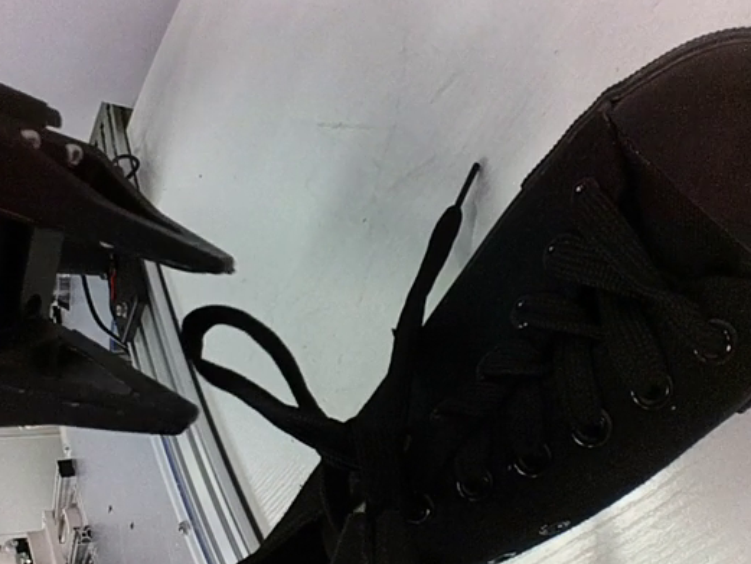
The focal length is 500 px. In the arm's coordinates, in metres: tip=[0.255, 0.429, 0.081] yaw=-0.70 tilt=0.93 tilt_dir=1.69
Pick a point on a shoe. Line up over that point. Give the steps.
Shoe: pixel (658, 273)
Where the gripper would land: (467, 493)
Error right in the picture ≈ 0.046 m
Error up in the picture ≈ 0.051 m
Picture right, in the arm's axes = (cos(yaw), sin(yaw)) = (cos(-0.70), sin(-0.70)) = (0.765, -0.644)
Picture up, in the arm's axes = (-sin(yaw), cos(yaw)) = (0.644, 0.765)
Move = error right × picture right + error up × picture up = 0.046 × (0.765, -0.644) + 0.051 × (0.644, 0.765) = (0.068, 0.009) m
New position = tip + move = (0.255, 0.429) + (0.068, 0.009) = (0.323, 0.438) m
Length of the move = √(0.068² + 0.009²) = 0.069 m
Lined up before the move (within 0.02 m)? 0.069 ≥ 0.02, so no
